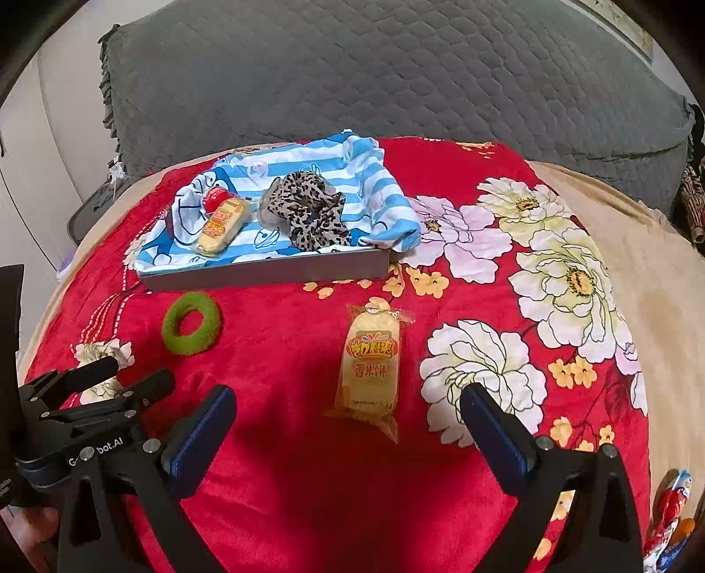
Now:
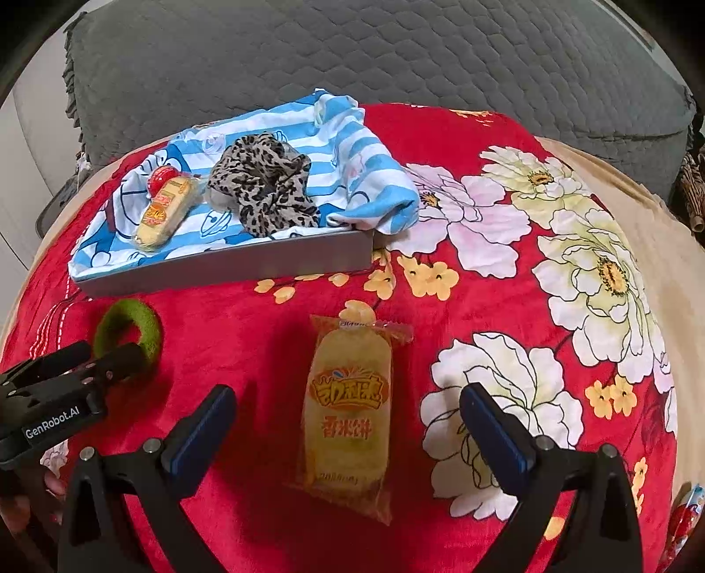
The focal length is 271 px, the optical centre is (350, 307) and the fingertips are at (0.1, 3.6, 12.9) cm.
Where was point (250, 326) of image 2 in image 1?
[300, 313]
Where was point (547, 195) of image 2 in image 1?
[530, 219]
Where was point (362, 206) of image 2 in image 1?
[382, 233]
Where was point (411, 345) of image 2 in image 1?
[414, 325]
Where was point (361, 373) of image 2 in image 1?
[380, 337]
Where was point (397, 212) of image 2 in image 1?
[406, 237]
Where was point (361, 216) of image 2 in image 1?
[382, 239]
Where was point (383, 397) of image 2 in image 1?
[394, 351]
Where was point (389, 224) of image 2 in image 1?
[400, 244]
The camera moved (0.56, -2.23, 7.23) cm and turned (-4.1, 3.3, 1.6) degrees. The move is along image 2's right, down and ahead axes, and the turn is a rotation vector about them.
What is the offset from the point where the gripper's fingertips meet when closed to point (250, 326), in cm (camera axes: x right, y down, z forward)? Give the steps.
Match in image 1: (300, 313)
Lens distortion: too large to triangulate
Estimated depth ≈ 16.6 cm
Right of the camera ≈ -6.5 cm
Down from the camera ≈ 1.2 cm
Offset = (right, down, depth) - fingertips = (-6.5, 1.2, 16.6) - (0.1, 3.6, 12.9) = (-6.6, -2.4, 3.7) cm
Between the fingers? no
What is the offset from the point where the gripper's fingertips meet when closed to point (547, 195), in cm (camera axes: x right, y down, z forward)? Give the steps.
Match in image 1: (530, 219)
Lens distortion: too large to triangulate
Estimated depth ≈ 21.0 cm
Right of the camera ≈ 20.7 cm
Down from the camera ≈ -11.8 cm
Offset = (right, down, depth) - fingertips = (20.7, -11.8, 21.0) - (0.1, 3.6, 12.9) = (20.6, -15.4, 8.1) cm
Between the fingers? no
